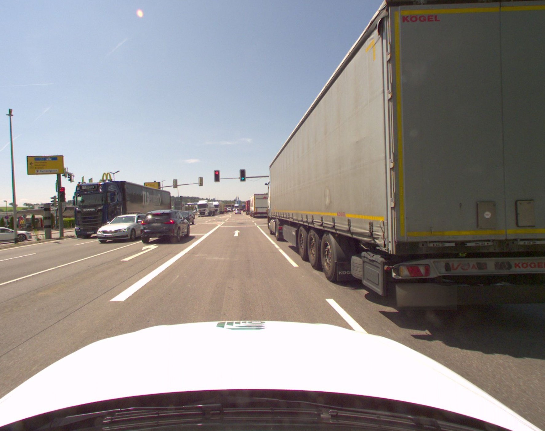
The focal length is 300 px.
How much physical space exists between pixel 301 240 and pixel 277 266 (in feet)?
4.67

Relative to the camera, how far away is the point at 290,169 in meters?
10.1

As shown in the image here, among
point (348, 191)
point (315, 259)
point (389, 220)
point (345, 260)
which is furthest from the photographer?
point (315, 259)

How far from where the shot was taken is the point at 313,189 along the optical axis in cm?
724

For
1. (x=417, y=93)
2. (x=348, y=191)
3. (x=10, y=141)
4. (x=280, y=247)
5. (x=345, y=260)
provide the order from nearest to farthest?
(x=417, y=93) → (x=348, y=191) → (x=345, y=260) → (x=280, y=247) → (x=10, y=141)

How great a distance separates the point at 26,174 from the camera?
1997 centimetres

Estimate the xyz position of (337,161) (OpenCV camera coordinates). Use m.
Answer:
(1.12, -0.95, 5.48)

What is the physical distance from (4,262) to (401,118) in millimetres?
12771

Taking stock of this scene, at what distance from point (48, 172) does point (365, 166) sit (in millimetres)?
24258

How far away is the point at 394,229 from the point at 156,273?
221 inches

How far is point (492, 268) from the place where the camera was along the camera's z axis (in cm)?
353

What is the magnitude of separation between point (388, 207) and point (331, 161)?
7.41 feet

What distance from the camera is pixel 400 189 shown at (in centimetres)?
337

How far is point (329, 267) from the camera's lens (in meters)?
6.40

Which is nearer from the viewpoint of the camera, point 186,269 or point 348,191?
point 348,191

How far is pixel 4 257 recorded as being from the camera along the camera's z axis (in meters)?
11.0

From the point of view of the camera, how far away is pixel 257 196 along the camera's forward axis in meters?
47.9

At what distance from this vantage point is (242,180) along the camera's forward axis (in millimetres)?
33044

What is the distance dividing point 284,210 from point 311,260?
11.8 feet

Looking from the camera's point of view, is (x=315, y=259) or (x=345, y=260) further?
(x=315, y=259)

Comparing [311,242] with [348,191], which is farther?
[311,242]

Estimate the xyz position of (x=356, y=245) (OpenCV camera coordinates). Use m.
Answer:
(1.51, 0.54, 5.71)

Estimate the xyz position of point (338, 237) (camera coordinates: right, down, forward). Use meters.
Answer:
(1.20, 0.39, 5.79)
